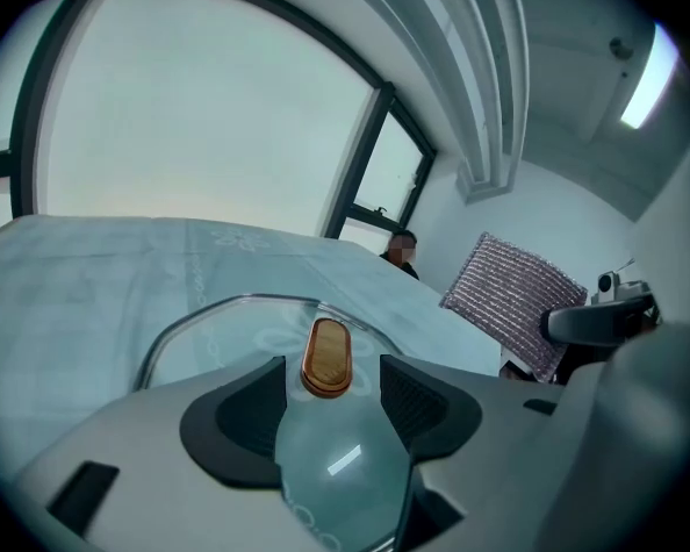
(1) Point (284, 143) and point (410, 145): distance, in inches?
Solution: 45.0 in.
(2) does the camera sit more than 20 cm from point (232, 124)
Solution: Yes.
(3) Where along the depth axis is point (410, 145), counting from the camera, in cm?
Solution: 127.5 cm.
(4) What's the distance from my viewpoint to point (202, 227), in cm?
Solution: 39.8 cm.
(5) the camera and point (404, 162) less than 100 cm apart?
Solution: No.
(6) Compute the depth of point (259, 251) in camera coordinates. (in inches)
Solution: 15.8 in.
